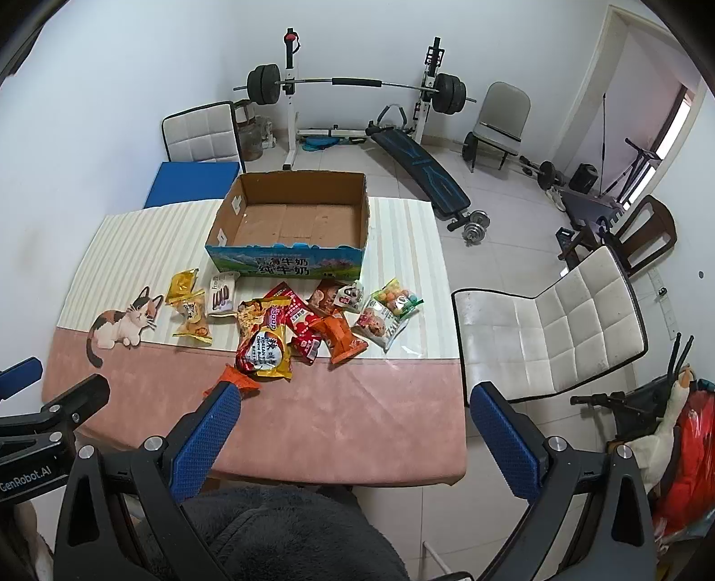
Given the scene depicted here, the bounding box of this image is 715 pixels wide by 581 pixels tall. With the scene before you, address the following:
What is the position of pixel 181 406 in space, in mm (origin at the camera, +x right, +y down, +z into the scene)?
(-373, 239, 468)

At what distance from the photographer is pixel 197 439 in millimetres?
77

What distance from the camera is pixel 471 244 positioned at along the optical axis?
1.66 meters

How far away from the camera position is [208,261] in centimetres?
63.0

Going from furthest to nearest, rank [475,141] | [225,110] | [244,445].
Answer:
[475,141], [225,110], [244,445]

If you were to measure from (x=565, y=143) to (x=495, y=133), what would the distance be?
3.211 ft

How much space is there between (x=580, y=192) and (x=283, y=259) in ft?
10.61

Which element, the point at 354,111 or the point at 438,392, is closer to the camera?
the point at 438,392

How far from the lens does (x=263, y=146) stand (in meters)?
2.13

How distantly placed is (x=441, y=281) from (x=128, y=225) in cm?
100.8

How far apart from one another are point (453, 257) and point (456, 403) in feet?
3.96

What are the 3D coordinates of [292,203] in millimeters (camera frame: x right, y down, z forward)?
(-180, -242, 738)

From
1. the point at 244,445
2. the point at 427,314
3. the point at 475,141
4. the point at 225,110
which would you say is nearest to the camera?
the point at 244,445

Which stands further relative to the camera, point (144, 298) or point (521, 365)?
point (521, 365)

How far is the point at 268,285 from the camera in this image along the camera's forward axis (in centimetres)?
61.1

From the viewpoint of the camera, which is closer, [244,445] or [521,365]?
[244,445]

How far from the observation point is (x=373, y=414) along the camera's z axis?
50.8 cm

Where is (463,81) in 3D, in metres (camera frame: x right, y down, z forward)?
(0.820, -1.647, 1.612)

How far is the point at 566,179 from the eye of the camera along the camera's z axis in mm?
2263

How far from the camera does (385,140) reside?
73.38 inches

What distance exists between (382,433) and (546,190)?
8.932 ft

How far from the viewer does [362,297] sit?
2.061ft

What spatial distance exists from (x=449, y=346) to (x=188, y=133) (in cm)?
143.4
